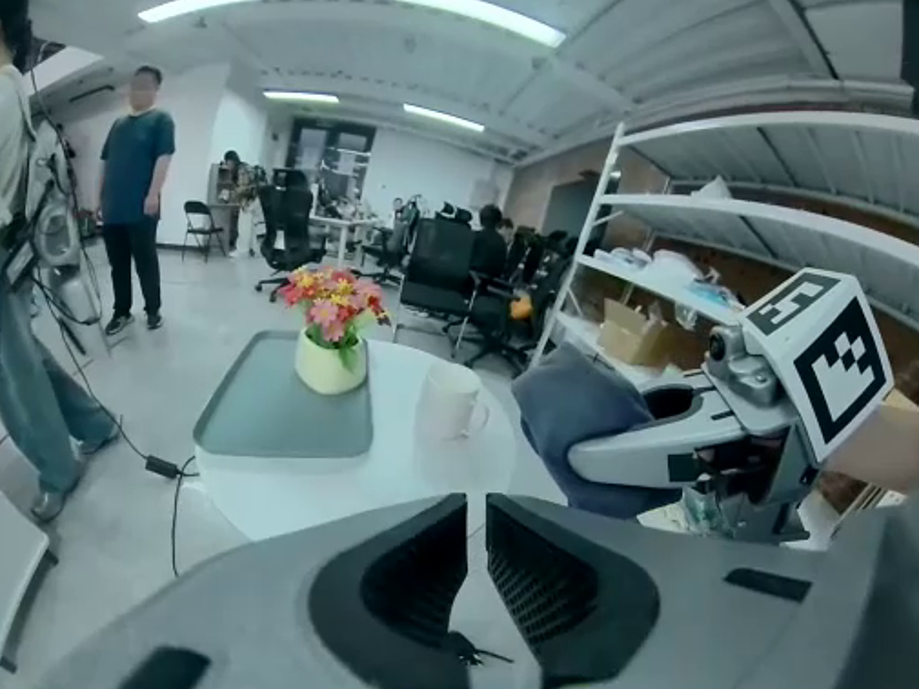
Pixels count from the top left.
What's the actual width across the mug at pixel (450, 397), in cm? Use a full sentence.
The span of the mug at pixel (450, 397) from edge to edge is 9.0cm.

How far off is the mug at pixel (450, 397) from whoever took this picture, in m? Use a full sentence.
The distance from the camera to the mug at pixel (450, 397) is 0.363m.

